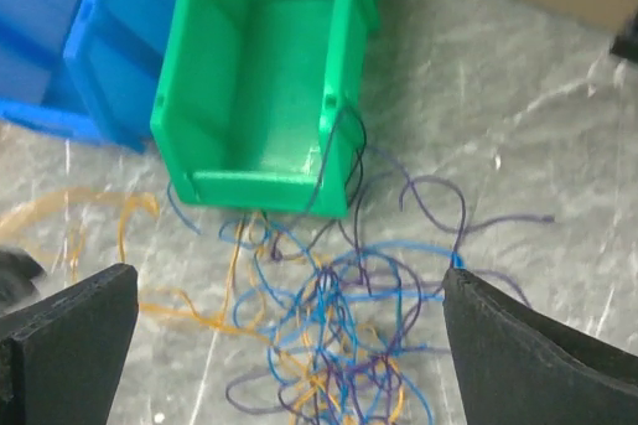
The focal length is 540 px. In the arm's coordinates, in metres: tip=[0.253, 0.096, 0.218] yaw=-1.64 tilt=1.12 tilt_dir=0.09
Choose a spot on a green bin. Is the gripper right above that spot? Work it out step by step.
Green bin: at (274, 22)
Going straight down, the gripper lands at: (407, 307)
Offset right in the picture ≈ -0.092 m
Offset up in the picture ≈ 0.217 m
Picture right, in the arm's axes = (cos(yaw), sin(yaw)) = (cos(-1.64), sin(-1.64)) = (-0.069, -0.998)
Picture up, in the arm's axes = (-sin(yaw), cos(yaw)) = (0.998, -0.069)
Move = offset right × picture right + offset up × picture up = -0.092 × (-0.069, -0.998) + 0.217 × (0.998, -0.069) = (0.223, 0.077) m
Target = tip + move = (0.253, 0.096) + (0.223, 0.077) = (0.476, 0.173) m
Length of the move = √(0.223² + 0.077²) = 0.236 m
Lined up (within 0.02 m)? 0.236 ≥ 0.02, so no
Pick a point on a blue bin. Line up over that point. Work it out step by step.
Blue bin: at (48, 8)
Going straight down, the gripper lands at: (407, 307)
Offset right in the picture ≈ -0.289 m
Offset up in the picture ≈ 0.256 m
Picture right, in the arm's axes = (cos(yaw), sin(yaw)) = (cos(-1.64), sin(-1.64)) = (-0.069, -0.998)
Picture up, in the arm's axes = (-sin(yaw), cos(yaw)) = (0.998, -0.069)
Move = offset right × picture right + offset up × picture up = -0.289 × (-0.069, -0.998) + 0.256 × (0.998, -0.069) = (0.275, 0.271) m
Target = tip + move = (0.253, 0.096) + (0.275, 0.271) = (0.528, 0.367) m
Length of the move = √(0.275² + 0.271²) = 0.386 m
Lined up before moving (within 0.02 m)? 0.386 ≥ 0.02, so no
